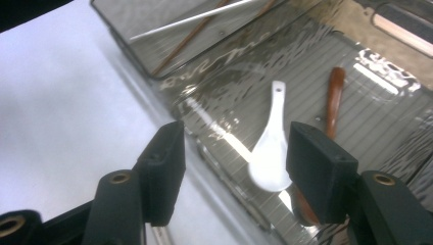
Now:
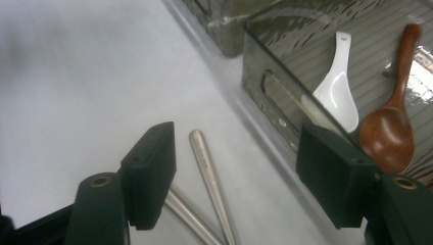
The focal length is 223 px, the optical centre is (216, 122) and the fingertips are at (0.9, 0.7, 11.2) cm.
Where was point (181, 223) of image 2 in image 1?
out of view
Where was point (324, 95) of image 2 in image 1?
[264, 149]
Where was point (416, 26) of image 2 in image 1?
[340, 68]
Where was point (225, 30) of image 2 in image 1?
[168, 92]
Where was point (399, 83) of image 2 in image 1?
[329, 126]
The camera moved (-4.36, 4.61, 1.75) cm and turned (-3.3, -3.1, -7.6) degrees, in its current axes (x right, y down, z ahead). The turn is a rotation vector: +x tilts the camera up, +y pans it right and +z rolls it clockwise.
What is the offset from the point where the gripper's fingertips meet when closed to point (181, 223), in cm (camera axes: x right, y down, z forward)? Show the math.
Match in image 1: out of view, so can't triangulate
Estimated depth ≈ 18.0 cm
Right of the camera = (x − centre x) × depth / focal length = (181 − 216) × 18.0 / 223 = -2.8 cm
Down from the camera = (y − centre y) × depth / focal length = (223 − 122) × 18.0 / 223 = 8.2 cm
From the fingertips = (right, down, depth) − fingertips = (-2.8, 8.2, 18.0) − (0.9, 0.7, 11.2) = (-3.7, 7.5, 6.8) cm
Between the fingers? no
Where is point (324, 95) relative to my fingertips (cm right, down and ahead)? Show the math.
Match in image 1: (264, 149)
Lens distortion: small
Without the rotation = (264, 149) rotated by (3.3, 3.1, 7.6) degrees = (273, 143)
Shift in x = 273 − 324 = -51 px
Pixels from centre = 273 − 216 = 57 px
Depth = (focal length × move right − pixels from centre × move ahead) / shift = (223 × (-4.36) − 57 × 1.75) / (-51) = (-972.28 − 99.75) / (-51) = -1072.03 / (-51) = 21.0 cm
Right of the camera = (x − centre x) × depth / focal length = (324 − 216) × 21.0 / 223 = 10.2 cm
Down from the camera = (y − centre y) × depth / focal length = (95 − 122) × 21.0 / 223 = -2.5 cm
From the fingertips = (right, down, depth) − fingertips = (10.2, -2.5, 21.0) − (0.9, 0.7, 11.2) = (9.3, -3.2, 9.8) cm
Between the fingers? no
